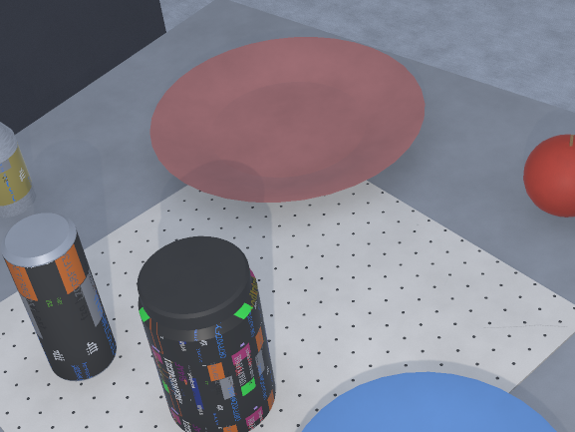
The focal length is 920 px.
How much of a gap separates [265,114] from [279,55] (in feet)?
0.296

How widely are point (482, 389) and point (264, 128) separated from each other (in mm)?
376

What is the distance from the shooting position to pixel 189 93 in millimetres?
953

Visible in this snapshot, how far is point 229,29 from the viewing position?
1.075 metres

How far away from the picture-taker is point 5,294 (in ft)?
2.590

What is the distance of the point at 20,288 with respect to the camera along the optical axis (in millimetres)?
643

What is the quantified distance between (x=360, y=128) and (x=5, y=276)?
0.360 meters

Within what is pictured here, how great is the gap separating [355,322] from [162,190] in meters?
0.250

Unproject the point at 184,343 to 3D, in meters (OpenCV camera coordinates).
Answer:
(-0.065, 0.080, 0.580)

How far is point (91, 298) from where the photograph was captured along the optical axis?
66.8 centimetres

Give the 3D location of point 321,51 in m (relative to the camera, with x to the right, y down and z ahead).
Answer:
(0.036, -0.175, 0.984)

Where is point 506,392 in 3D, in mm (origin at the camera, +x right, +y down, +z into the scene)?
(151, 121, 641)

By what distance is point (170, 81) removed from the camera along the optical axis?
1008 mm

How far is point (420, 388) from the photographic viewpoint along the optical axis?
0.654 metres

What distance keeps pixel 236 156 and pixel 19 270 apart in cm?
31.0

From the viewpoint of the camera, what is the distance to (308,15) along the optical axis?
224.5 centimetres

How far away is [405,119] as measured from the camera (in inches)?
34.72
